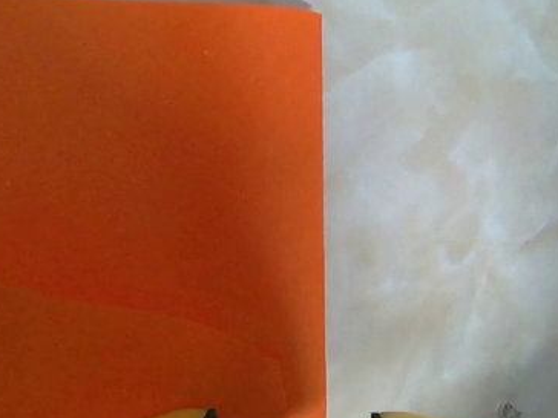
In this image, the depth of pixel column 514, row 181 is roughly 13.8 centimeters.
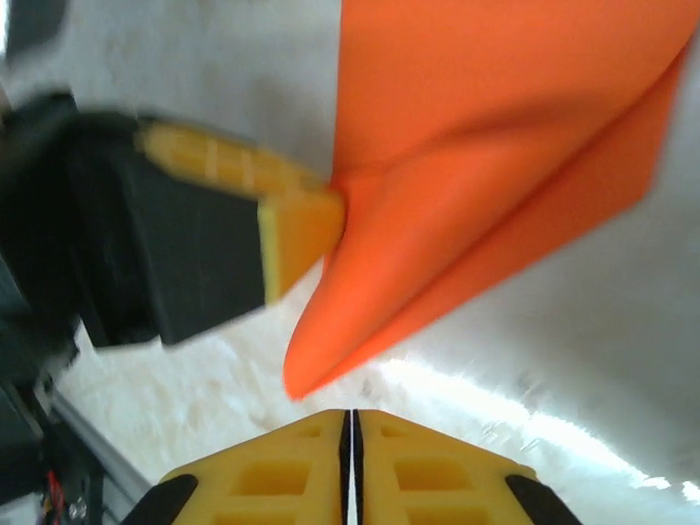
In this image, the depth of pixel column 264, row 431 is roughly 19.2 centimeters.
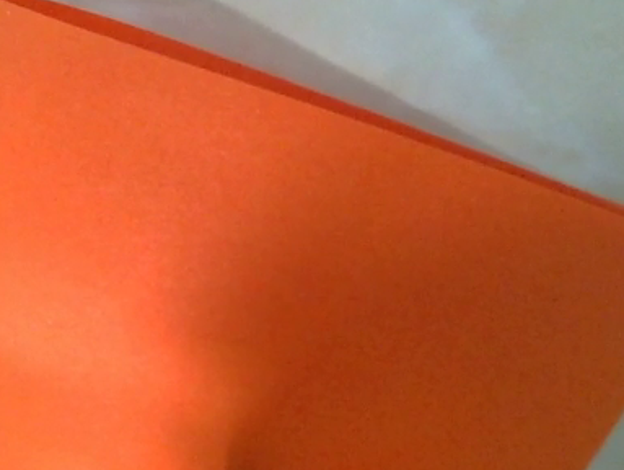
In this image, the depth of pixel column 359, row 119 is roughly 7.2 centimeters.
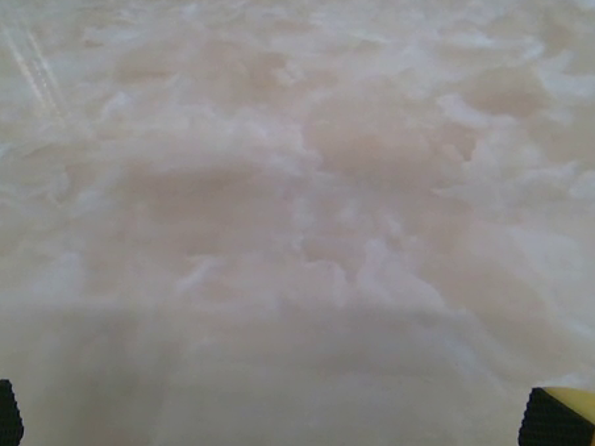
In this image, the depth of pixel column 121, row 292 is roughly 17.5 centimeters.
